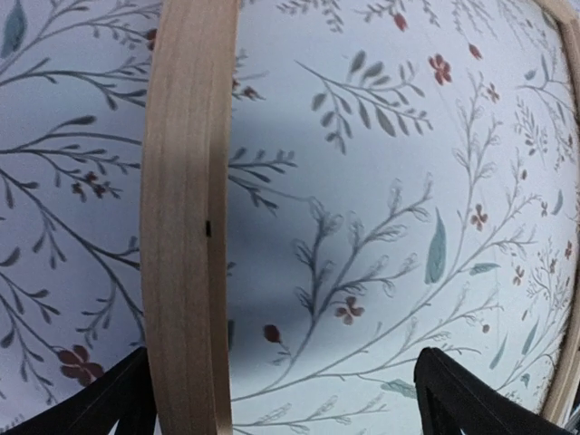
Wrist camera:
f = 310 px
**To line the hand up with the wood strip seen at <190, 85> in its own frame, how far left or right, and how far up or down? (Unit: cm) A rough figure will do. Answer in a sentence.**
In the tool frame, pointing the fingers straight at the wood strip seen at <190, 85> calls for a shift of 2 centimeters to the left and 9 centimeters up.

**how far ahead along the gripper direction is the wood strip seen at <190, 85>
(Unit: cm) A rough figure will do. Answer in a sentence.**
The along-axis distance from the fingertips to the wood strip seen at <190, 85> works out to 1 centimeter.

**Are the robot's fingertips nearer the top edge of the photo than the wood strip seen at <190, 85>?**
No.

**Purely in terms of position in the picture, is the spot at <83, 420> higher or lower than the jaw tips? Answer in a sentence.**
In the picture, the spot at <83, 420> appears lower than the jaw tips.

